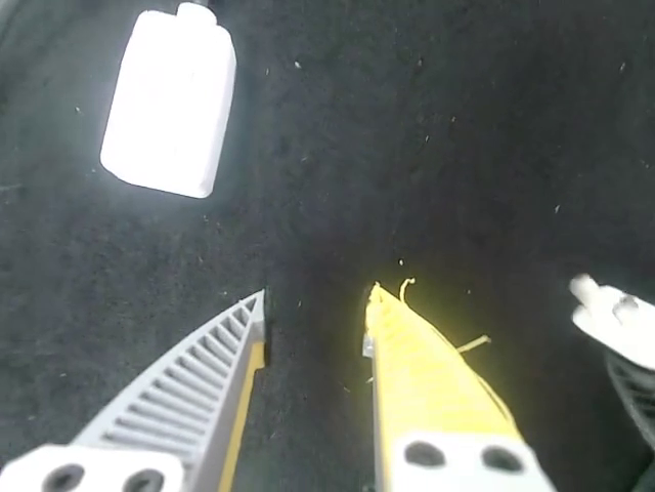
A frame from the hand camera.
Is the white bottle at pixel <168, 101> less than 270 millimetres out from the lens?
yes

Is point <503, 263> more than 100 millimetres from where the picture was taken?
yes

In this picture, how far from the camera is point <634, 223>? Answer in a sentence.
That's 161 millimetres.

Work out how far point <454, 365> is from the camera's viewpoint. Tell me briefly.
About 93 millimetres from the camera.

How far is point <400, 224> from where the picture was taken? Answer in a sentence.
The depth is 156 millimetres.

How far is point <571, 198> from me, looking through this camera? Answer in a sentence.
I'd say 160 millimetres.

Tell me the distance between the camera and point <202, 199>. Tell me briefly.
Around 153 millimetres.

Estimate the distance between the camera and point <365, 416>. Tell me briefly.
Somewhere near 154 millimetres.

